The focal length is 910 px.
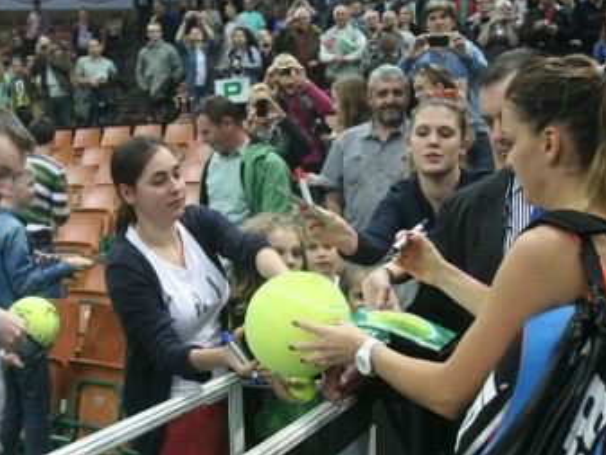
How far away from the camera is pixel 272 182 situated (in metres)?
4.55

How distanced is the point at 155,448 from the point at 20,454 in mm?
2735

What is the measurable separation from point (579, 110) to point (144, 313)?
121 cm

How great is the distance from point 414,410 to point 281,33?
805cm

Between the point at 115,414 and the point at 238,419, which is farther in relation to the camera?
the point at 115,414

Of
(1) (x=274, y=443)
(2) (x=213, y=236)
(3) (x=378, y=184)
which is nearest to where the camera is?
(1) (x=274, y=443)

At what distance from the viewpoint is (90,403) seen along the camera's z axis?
4902 millimetres

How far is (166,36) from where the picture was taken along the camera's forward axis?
13818 mm

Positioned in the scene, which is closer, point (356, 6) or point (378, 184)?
point (378, 184)

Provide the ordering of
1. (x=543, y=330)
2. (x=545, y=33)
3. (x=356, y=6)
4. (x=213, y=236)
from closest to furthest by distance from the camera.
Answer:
(x=543, y=330) < (x=213, y=236) < (x=545, y=33) < (x=356, y=6)

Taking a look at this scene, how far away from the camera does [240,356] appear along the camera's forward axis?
6.90 ft

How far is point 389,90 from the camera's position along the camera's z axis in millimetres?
4427

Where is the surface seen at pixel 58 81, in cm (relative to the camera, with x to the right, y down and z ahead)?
(-336, -200, 1253)

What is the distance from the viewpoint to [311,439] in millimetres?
1880

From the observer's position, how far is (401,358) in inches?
65.5

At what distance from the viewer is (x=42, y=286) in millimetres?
3913

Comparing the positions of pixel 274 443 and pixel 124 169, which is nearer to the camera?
pixel 274 443

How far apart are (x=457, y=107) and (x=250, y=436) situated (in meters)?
1.20

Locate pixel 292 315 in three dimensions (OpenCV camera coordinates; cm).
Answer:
(-2, 18, 182)

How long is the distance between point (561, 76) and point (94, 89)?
11.7 metres

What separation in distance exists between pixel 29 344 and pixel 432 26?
14.0ft

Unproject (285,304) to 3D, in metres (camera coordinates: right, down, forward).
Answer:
(-0.04, 0.16, 1.83)

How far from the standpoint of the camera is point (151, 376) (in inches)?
95.0
